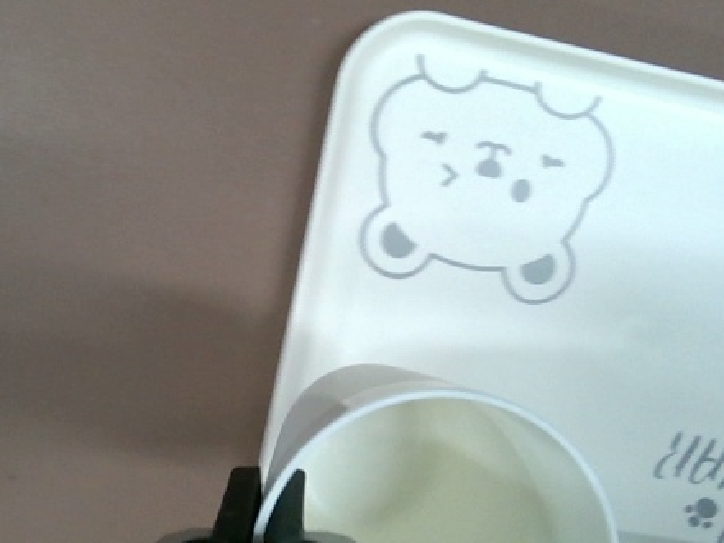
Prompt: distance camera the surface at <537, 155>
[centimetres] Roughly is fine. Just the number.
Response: 27

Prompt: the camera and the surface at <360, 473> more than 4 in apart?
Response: yep

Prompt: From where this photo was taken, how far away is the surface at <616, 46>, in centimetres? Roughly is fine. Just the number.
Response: 27

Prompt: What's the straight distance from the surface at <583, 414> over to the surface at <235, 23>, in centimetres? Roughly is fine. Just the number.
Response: 22

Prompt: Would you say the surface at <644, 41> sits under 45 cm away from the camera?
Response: yep

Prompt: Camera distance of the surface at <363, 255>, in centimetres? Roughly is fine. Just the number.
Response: 26

